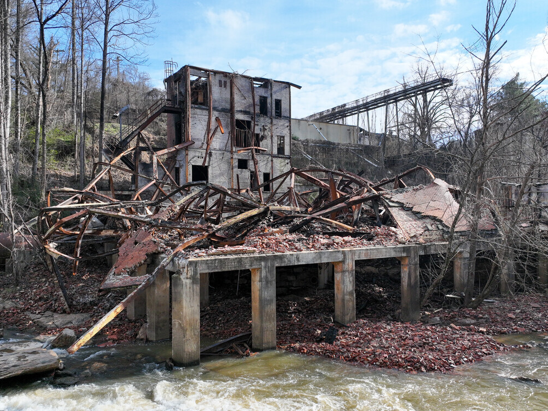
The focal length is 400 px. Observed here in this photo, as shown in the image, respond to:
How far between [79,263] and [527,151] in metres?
16.6

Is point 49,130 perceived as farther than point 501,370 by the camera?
Yes

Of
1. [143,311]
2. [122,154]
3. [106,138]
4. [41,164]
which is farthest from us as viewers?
[106,138]

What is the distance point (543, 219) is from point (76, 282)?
16449mm

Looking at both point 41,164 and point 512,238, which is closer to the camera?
point 512,238

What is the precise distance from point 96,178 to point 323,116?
30.1m

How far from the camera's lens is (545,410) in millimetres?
6640

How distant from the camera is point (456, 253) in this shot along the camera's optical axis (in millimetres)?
11308

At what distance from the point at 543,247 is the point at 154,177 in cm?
1283

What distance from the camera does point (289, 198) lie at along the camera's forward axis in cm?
1502

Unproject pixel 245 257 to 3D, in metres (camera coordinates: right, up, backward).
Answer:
(-0.64, -1.16, -8.97)

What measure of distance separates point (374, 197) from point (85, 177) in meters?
17.7

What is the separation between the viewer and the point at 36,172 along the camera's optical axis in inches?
770

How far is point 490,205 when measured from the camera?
37.4 ft

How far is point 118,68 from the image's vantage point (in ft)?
120

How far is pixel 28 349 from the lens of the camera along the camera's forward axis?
28.1 ft

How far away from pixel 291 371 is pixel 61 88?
31.9 meters

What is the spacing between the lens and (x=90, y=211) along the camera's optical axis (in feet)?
33.8

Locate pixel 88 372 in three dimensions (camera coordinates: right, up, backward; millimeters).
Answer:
(-3818, -3434, -8096)

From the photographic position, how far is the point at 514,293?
14.0 metres

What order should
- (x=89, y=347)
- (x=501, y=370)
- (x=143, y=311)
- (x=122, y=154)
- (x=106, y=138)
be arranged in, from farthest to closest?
(x=106, y=138) > (x=122, y=154) > (x=143, y=311) > (x=89, y=347) > (x=501, y=370)

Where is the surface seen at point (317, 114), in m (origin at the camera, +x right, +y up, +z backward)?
(4.58, 9.54, -42.23)

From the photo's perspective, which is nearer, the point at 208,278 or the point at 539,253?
the point at 539,253
